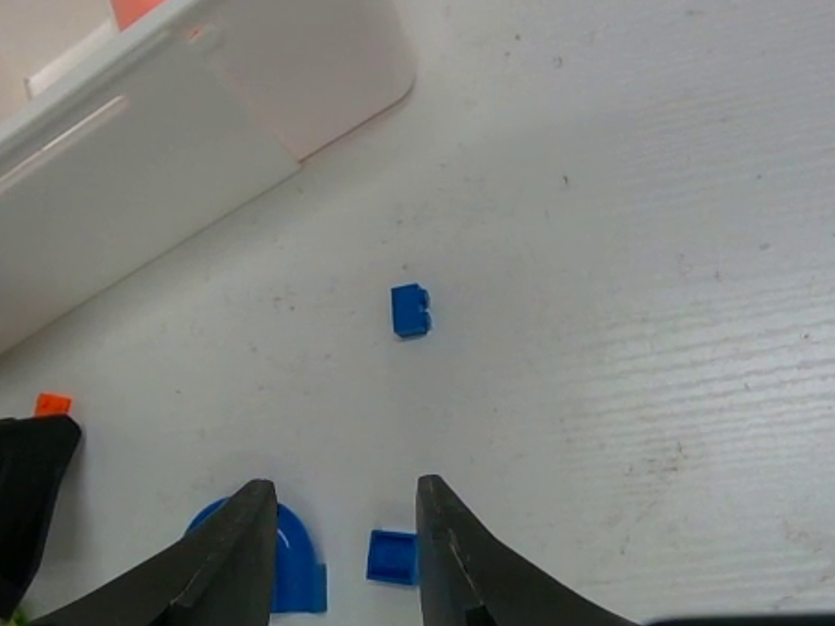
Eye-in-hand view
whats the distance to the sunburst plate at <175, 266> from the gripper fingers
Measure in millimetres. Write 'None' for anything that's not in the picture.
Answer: None
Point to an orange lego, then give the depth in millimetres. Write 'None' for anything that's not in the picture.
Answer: <56, 403>, 302 mm
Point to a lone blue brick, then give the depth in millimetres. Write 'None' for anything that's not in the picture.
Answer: <409, 311>, 244 mm
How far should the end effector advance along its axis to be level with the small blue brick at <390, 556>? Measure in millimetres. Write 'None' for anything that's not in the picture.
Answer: Around 28 mm to go.
